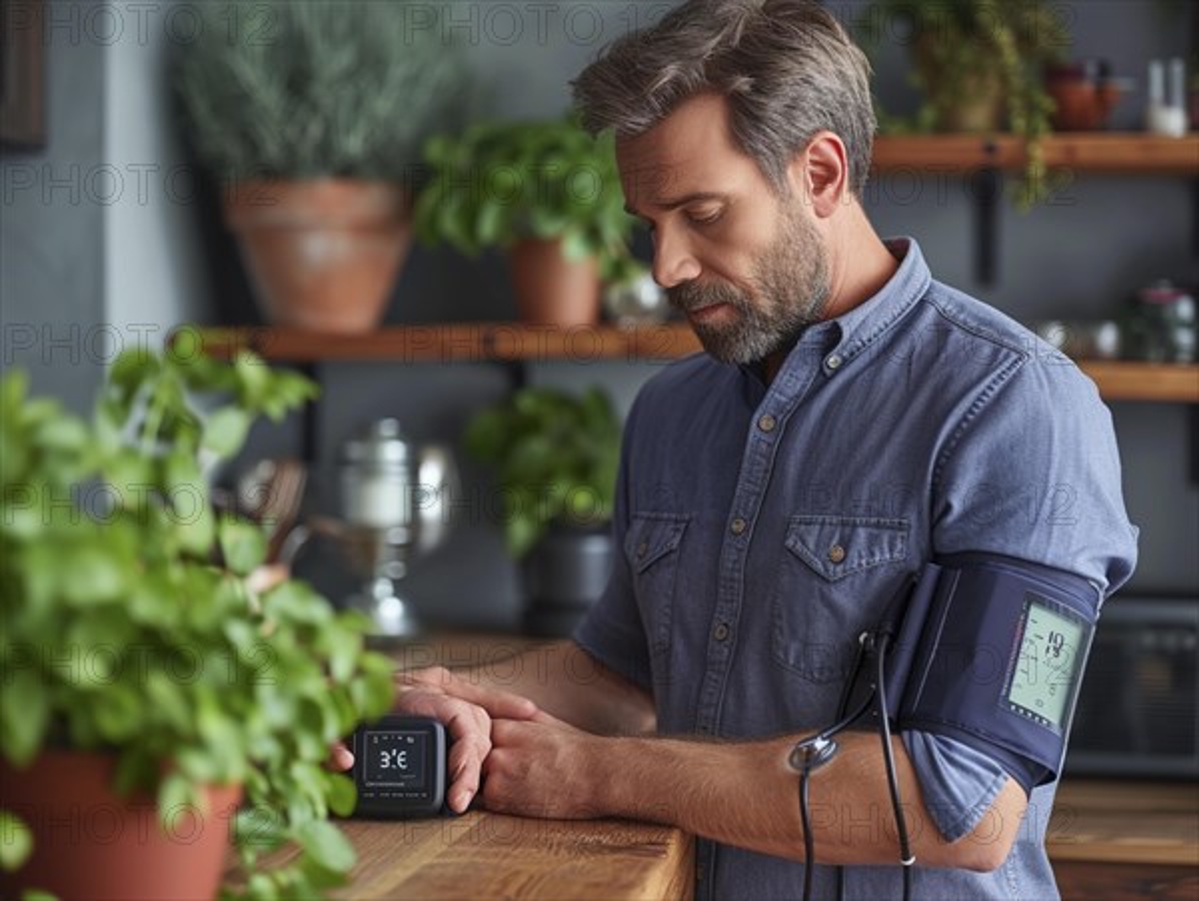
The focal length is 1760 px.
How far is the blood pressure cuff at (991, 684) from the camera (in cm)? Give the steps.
Endpoints: (1062, 571), (1015, 774)
True size ≈ 16.3 cm
Size in the image = √((1062 - 1015)² + (774 - 571)²) = 208 px
Depth = focal length · true size / size in the image = 1760 · 16.3 / 208 = 137.9 cm
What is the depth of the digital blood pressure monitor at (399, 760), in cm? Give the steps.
Endpoints: (399, 715), (399, 819)
True size ≈ 7.9 cm
Size in the image = 819 - 715 = 104 px
Depth = focal length · true size / size in the image = 1760 · 7.9 / 104 = 133.7 cm
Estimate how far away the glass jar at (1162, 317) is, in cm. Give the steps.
Endpoints: (1162, 280), (1162, 363)
True size ≈ 12.8 cm
Size in the image = 363 - 280 = 83 px
Depth = focal length · true size / size in the image = 1760 · 12.8 / 83 = 271.4 cm
